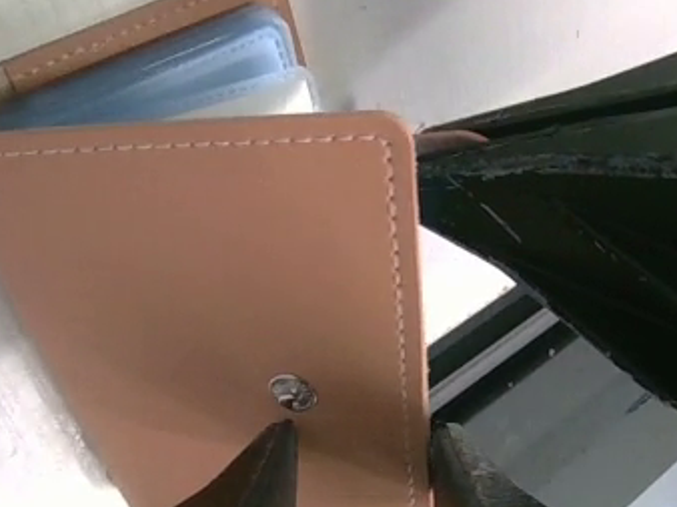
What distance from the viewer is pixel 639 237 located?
0.491 feet

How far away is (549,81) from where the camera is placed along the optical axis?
23.5 cm

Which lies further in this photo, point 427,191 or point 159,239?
point 427,191

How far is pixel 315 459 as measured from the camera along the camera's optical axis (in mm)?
151

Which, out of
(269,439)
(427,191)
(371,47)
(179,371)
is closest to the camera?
(269,439)

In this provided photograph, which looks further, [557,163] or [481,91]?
[481,91]

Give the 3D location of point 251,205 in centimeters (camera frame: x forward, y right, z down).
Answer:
(12.3, -1.3, -0.7)

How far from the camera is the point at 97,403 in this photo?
16.6 cm

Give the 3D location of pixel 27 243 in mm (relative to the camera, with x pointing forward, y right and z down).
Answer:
(142, -55, -1)

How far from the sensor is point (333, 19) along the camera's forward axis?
0.602ft

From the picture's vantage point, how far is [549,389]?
0.291 meters

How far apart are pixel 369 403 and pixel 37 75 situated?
85 mm

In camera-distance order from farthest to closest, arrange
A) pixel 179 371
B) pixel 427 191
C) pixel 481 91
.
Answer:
pixel 481 91, pixel 427 191, pixel 179 371

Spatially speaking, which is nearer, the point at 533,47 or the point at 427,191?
the point at 427,191

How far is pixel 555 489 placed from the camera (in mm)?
323

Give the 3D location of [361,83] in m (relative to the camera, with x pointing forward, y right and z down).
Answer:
(0.195, 0.006, -0.040)

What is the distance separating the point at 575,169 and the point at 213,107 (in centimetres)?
7.0

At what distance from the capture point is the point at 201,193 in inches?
4.88

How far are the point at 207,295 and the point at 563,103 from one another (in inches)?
3.18

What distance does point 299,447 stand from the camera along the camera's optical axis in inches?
5.93

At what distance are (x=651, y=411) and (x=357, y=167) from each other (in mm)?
286

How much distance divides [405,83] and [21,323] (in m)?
0.107
